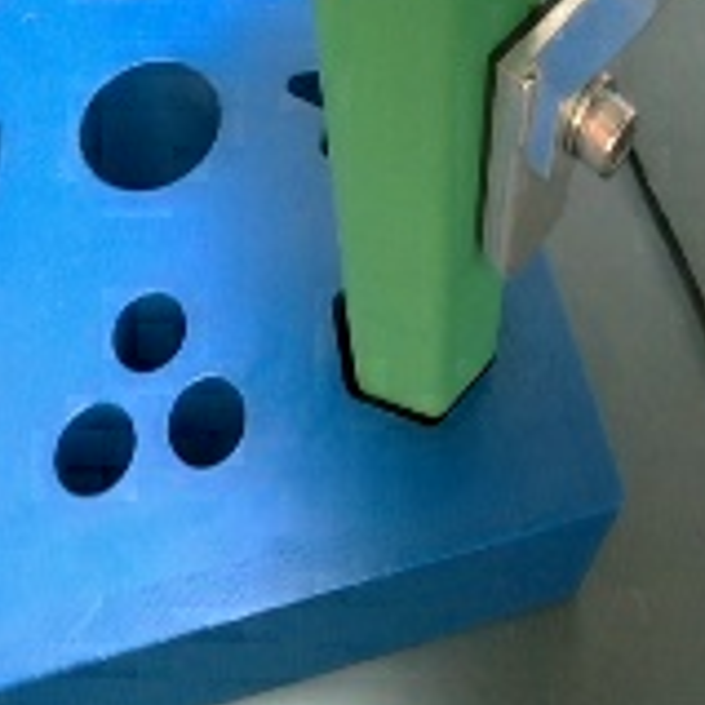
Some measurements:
(1) Would you say pixel (339, 649) lies more than 10 cm from where the camera is? Answer yes or no.
Solution: yes
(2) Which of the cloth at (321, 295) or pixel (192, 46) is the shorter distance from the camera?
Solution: I can't tell, because I don't see any cloth.
